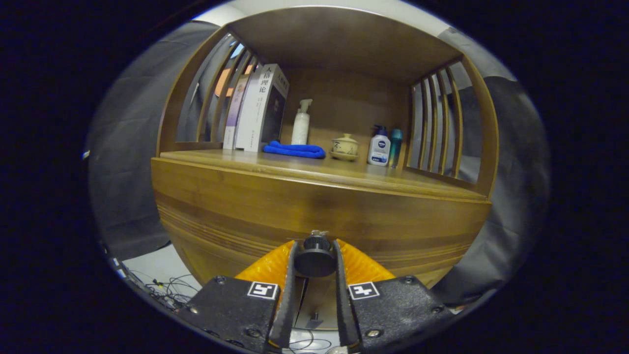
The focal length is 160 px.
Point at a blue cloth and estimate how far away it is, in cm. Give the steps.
Pixel: (311, 151)
Edge pixels: (264, 146), (324, 153)
Size in the image = √((324 − 264)² + (153 − 146)²) = 60 px
Real size ≈ 13.9 cm
Distance from the camera = focal length × real size / size in the image = 160 × 13.9 / 60 = 37.1 cm
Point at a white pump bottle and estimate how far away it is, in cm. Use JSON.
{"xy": [302, 118], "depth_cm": 42.3}
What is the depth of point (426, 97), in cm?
31.6
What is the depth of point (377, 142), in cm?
43.9
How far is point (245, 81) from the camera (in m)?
0.291
